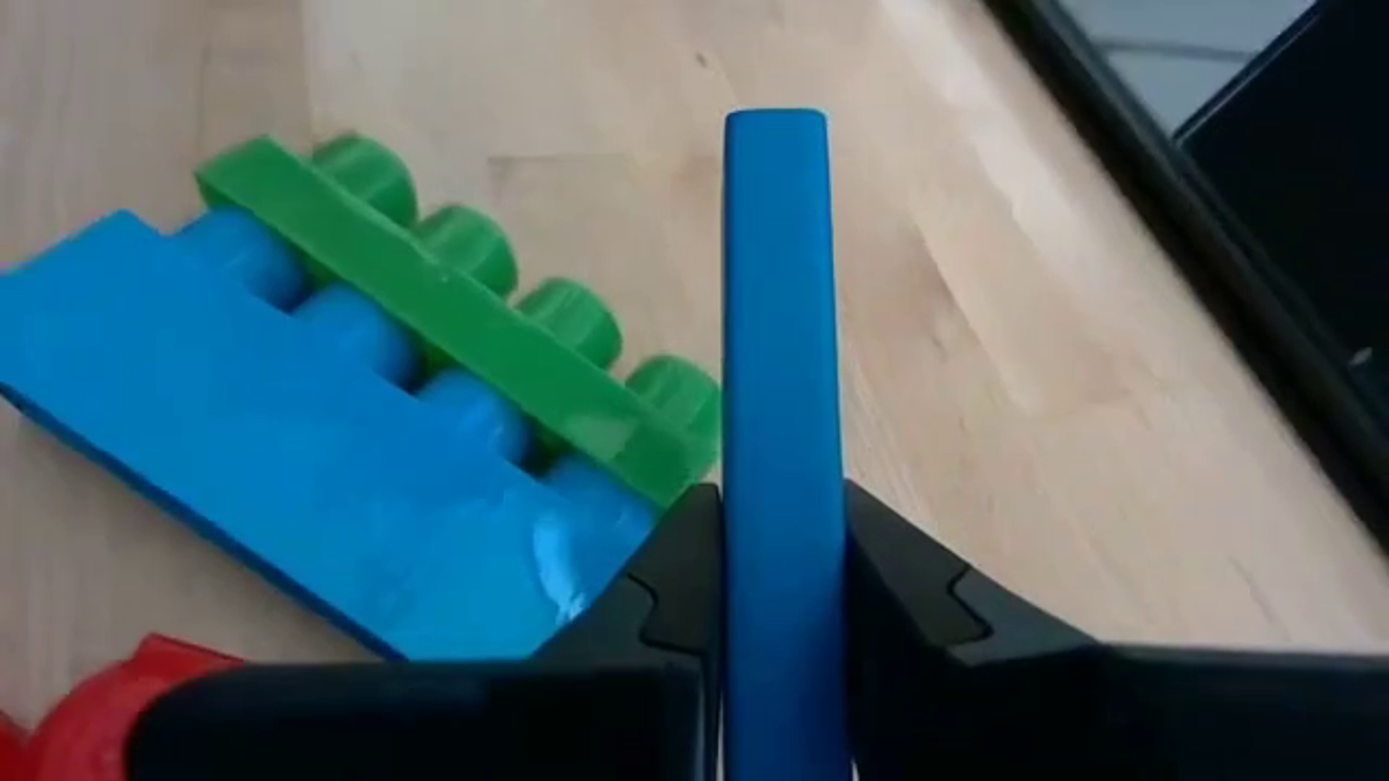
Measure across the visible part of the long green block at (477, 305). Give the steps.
True size ≈ 12.0 cm
Edge pixels: (248, 143), (706, 468)
Size in the image = √((706 - 248)² + (468 - 143)²) = 562 px
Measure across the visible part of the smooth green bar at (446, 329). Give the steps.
True size ≈ 1.9 cm
Edge pixels: (428, 356), (479, 283)
Size in the image = √((479 - 428)² + (356 - 283)²) = 89 px
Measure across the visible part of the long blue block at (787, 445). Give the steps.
True size ≈ 1.4 cm
Edge pixels: (725, 446), (838, 445)
Size in the image = √((838 - 725)² + (446 - 445)²) = 113 px
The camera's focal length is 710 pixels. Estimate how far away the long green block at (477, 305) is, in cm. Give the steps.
Distance = focal length × true size / size in the image = 710 × 12.0 / 562 = 15.2 cm
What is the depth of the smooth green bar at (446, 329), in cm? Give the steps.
Distance = focal length × true size / size in the image = 710 × 1.9 / 89 = 15.2 cm
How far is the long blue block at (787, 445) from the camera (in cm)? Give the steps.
Distance = focal length × true size / size in the image = 710 × 1.4 / 113 = 8.8 cm
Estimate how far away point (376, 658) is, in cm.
13.7
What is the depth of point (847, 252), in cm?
23.2
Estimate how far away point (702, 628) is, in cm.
6.5
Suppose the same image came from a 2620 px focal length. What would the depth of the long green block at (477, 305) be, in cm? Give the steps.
Distance = focal length × true size / size in the image = 2620 × 12.0 / 562 = 55.9 cm
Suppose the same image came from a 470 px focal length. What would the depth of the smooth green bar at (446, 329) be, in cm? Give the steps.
Distance = focal length × true size / size in the image = 470 × 1.9 / 89 = 10.0 cm
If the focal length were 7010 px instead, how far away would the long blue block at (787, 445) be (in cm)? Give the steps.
Distance = focal length × true size / size in the image = 7010 × 1.4 / 113 = 86.8 cm
